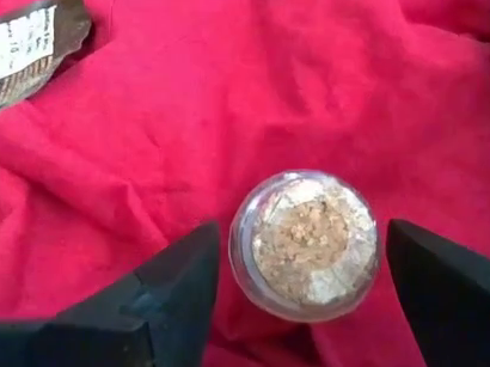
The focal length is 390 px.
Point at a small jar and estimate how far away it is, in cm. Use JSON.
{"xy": [305, 243], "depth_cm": 9.8}
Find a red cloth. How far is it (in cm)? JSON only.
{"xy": [273, 65], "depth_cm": 16.5}
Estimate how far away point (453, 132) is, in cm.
15.3
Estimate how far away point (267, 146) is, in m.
0.151
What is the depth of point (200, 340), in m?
0.084
